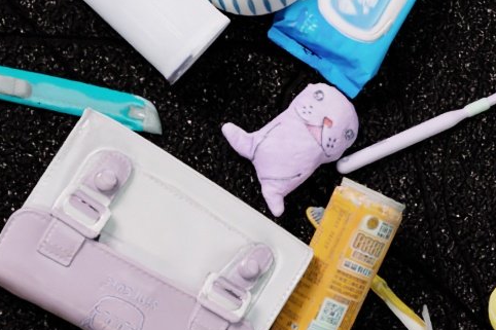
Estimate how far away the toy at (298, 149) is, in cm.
75.9
